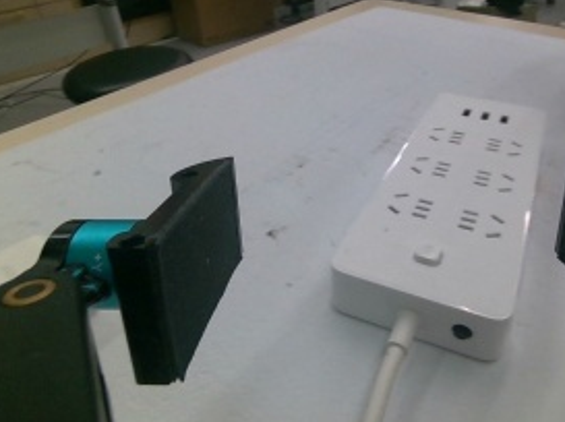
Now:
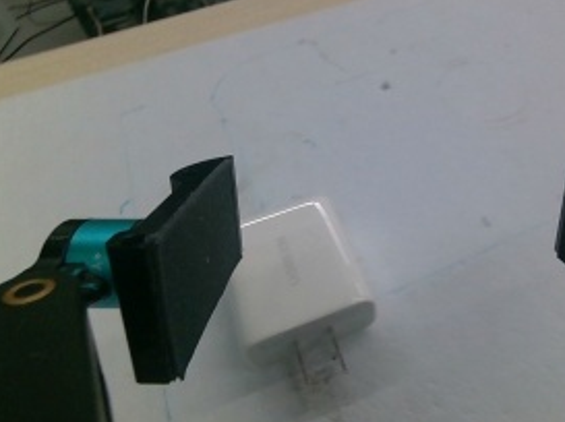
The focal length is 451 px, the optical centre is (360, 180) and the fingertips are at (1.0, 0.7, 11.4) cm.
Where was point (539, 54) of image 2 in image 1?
[214, 128]
